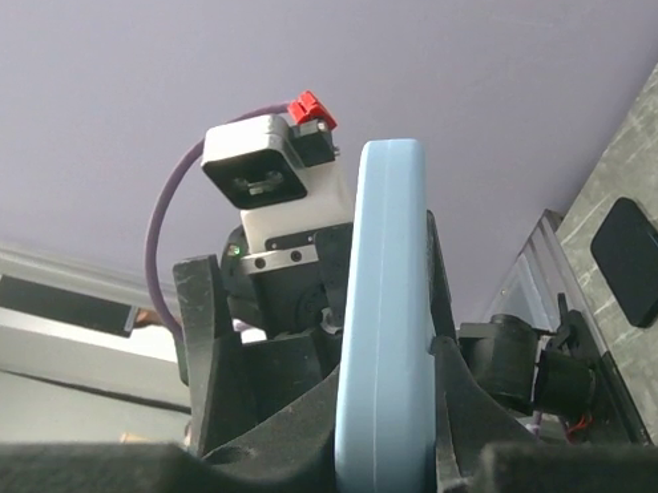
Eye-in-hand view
depth to point (160, 343):
132.4 in
depth to point (346, 12):
26.1 in
depth to point (445, 383):
4.0 in
depth to point (91, 316):
39.4 in
depth to point (51, 429):
124.4 in
